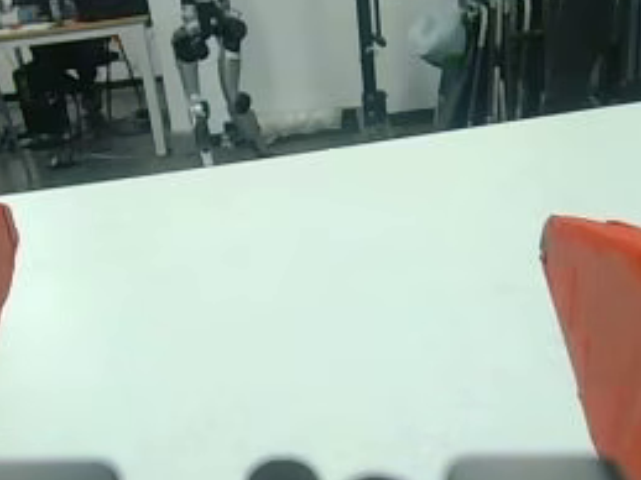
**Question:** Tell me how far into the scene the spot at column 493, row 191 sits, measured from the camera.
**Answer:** Its depth is about 507 millimeters.

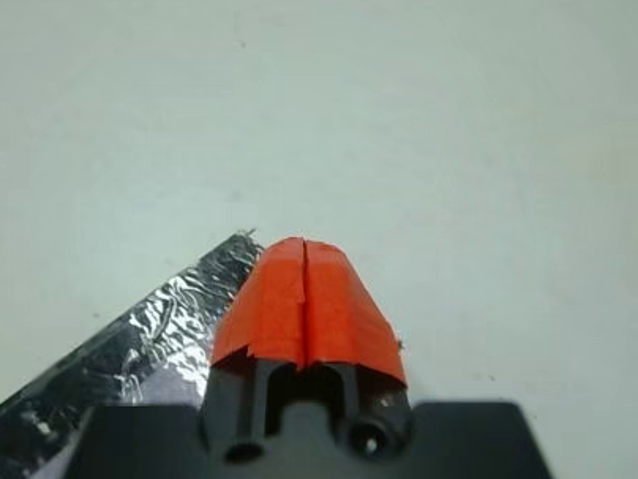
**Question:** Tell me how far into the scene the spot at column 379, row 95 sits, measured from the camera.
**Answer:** Its depth is about 247 millimeters.

